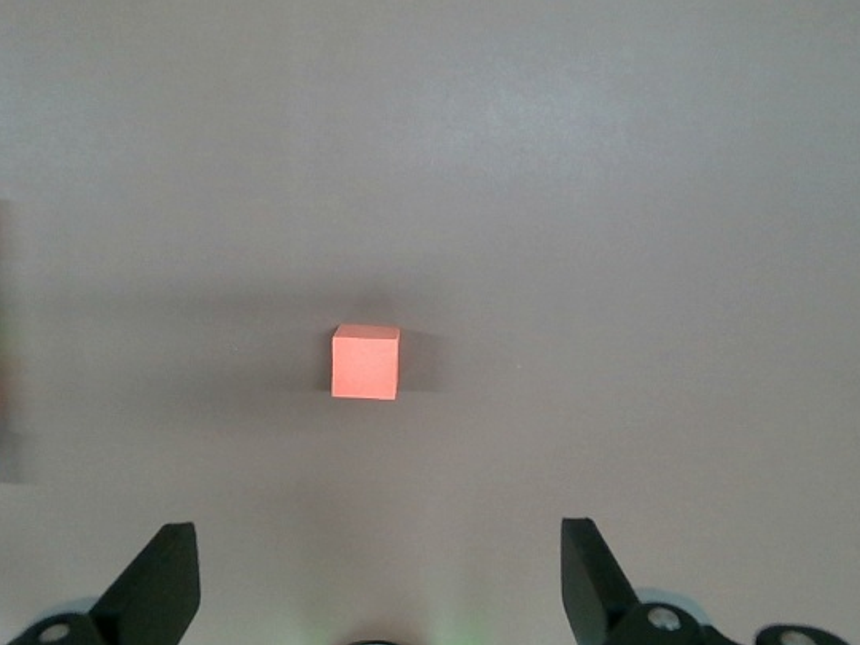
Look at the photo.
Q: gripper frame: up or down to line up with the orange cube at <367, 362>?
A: down
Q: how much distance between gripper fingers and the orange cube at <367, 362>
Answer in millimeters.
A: around 428 mm
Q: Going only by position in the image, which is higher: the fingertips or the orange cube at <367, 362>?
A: the orange cube at <367, 362>
